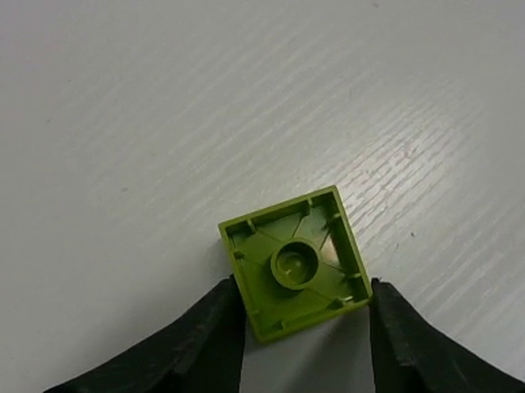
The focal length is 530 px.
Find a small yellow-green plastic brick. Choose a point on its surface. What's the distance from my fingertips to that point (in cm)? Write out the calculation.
Where the fingertips would meet: pixel (307, 294), depth ≈ 14.9 cm
Small yellow-green plastic brick: pixel (301, 275), depth ≈ 14.2 cm
Forward = object depth - fingertip depth = 14.2 - 14.9 = -0.7 cm
Right of the fingertips ≈ -0.1 cm
Down from the fingertips ≈ -0.6 cm
Distance = √(forward² + right² + down²) = √((-0.7)² + (-0.1)² + (-0.6)²) = 0.9 cm
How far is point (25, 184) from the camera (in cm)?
14.8
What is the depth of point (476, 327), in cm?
15.8
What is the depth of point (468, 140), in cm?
16.5
